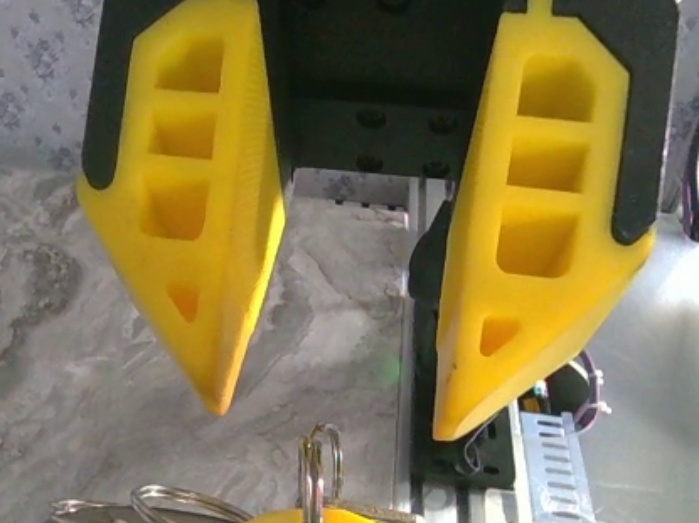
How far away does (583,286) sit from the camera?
0.096m

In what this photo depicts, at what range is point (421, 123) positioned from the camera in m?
0.151

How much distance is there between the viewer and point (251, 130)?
112 millimetres

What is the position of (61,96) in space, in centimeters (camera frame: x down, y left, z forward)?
(-19.3, 33.6, 75.8)

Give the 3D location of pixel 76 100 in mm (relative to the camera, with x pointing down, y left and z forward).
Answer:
(-189, 318, 759)

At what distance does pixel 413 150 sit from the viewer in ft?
0.519

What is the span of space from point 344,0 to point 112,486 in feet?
1.228

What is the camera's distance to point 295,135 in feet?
0.512

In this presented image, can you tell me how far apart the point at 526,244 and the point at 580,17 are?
0.118 ft

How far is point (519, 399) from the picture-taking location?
51.3 centimetres

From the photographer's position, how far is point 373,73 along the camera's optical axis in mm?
143

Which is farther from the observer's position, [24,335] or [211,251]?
[24,335]

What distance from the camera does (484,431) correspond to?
0.457m

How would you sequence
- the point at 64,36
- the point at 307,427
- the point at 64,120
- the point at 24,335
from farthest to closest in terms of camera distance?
1. the point at 64,120
2. the point at 64,36
3. the point at 24,335
4. the point at 307,427

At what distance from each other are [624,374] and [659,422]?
0.165 feet

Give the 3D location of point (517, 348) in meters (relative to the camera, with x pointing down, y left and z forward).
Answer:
(0.012, -0.024, 0.095)

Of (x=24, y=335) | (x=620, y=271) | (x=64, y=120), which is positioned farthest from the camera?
(x=64, y=120)

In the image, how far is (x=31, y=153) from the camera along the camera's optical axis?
0.804 metres

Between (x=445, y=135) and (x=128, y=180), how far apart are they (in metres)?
0.077

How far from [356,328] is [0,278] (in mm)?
320

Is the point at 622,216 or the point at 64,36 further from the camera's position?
the point at 64,36

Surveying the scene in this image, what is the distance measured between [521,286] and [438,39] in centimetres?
6.2

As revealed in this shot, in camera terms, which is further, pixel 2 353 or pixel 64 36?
pixel 64 36
